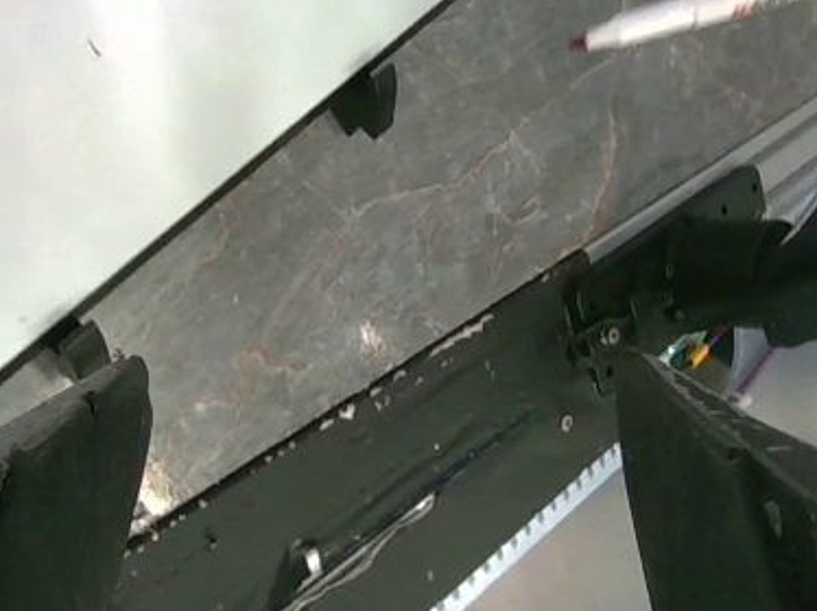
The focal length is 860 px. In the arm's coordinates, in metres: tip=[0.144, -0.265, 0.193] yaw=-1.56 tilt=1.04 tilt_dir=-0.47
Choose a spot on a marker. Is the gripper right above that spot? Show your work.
Marker: at (717, 3)
Where the gripper would land: (380, 380)
Gap right in the image: about 0.120 m
Gap up in the image: about 0.090 m
Image right, in the arm's axes = (cos(yaw), sin(yaw)) = (cos(-1.56), sin(-1.56)) = (0.011, -1.000)
Image up, in the arm's axes = (-sin(yaw), cos(yaw)) = (1.000, 0.011)
Move = gap right * image right + gap up * image up = 0.120 * (0.011, -1.000) + 0.090 * (1.000, 0.011) = (0.091, -0.119) m
Target = tip + move = (0.144, -0.265) + (0.091, -0.119) = (0.235, -0.384) m
Length of the move = sqrt(0.091^2 + (-0.119)^2) = 0.150 m
Lined up (within 0.02 m)? 0.150 >= 0.02, so no
